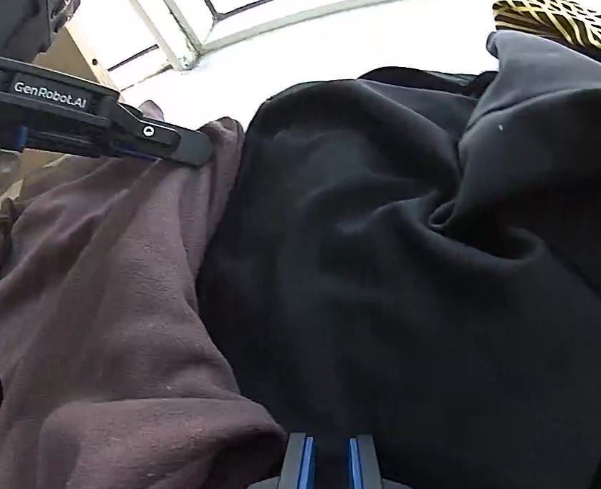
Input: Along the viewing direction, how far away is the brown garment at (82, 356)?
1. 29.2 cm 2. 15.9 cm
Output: 2.
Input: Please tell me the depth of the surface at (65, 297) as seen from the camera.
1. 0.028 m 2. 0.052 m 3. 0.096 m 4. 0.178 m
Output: 4.
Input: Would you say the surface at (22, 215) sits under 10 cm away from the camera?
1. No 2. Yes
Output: 1.
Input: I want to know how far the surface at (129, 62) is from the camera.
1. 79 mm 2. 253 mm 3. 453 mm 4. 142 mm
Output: 3.
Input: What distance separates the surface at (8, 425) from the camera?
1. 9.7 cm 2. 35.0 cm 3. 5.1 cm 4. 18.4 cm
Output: 4.
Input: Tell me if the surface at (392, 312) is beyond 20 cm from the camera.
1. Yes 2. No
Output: 2.
